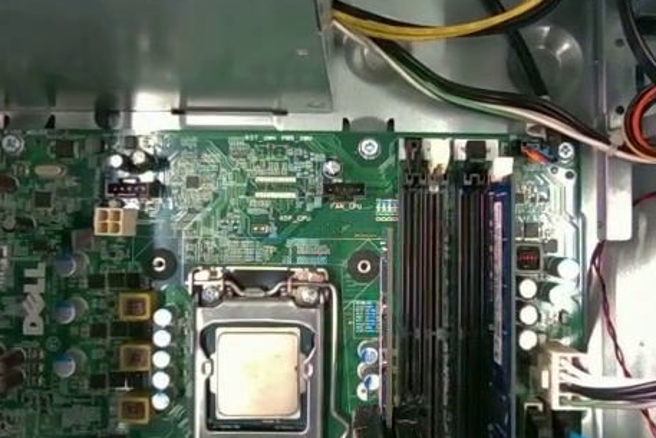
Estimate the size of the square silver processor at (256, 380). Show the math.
Real size ≈ 3.2 cm
Edges: (256, 328), (256, 418)
Size in the image = 418 - 328 = 90 px
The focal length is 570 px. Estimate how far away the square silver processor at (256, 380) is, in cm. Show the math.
Distance = focal length × real size / size in the image = 570 × 3.2 / 90 = 20.3 cm
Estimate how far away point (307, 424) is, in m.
0.203
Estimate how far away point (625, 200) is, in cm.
21.6
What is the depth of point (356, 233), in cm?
21.0
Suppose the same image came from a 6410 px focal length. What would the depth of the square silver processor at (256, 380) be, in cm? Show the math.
Distance = focal length × real size / size in the image = 6410 × 3.2 / 90 = 227.9 cm
